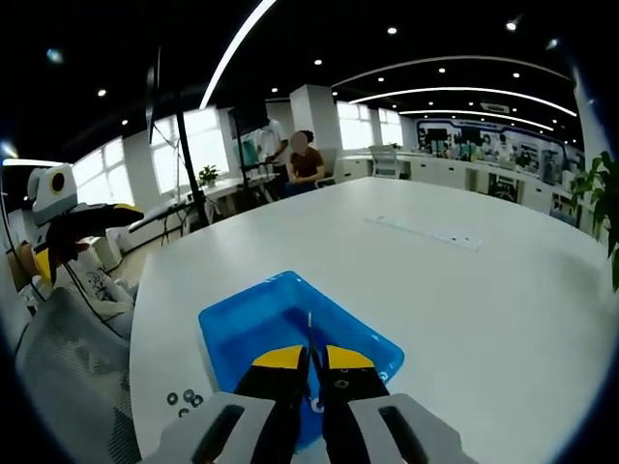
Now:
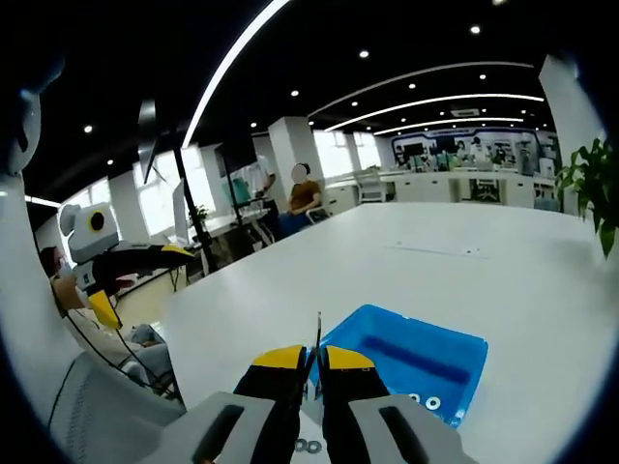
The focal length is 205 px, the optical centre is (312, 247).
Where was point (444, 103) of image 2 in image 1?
[474, 94]
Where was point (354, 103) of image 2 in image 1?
[380, 79]
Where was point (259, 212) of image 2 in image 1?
[266, 176]
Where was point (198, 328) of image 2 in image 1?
[165, 278]
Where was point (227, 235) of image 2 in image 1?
[234, 196]
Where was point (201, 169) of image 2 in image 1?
[217, 130]
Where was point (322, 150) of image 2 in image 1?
[344, 122]
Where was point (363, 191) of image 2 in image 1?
[377, 167]
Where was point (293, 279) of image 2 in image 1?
[260, 241]
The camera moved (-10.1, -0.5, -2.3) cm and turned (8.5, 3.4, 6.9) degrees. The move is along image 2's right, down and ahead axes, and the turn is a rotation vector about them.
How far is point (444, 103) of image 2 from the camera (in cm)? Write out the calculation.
Same point in image 1: (474, 94)
Lens distortion: too large to triangulate
Estimated depth: about 340.6 cm
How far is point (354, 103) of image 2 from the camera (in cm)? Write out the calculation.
Same point in image 1: (380, 79)
Lens distortion: too large to triangulate
Estimated depth: about 378.9 cm
